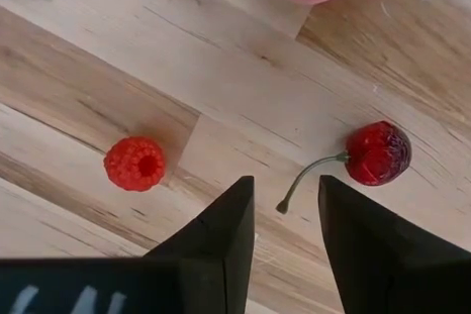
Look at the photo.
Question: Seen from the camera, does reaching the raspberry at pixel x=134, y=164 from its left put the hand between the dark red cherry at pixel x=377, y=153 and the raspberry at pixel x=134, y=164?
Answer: no

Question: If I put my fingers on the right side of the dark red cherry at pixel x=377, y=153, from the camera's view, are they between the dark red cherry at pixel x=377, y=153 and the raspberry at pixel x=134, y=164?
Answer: no

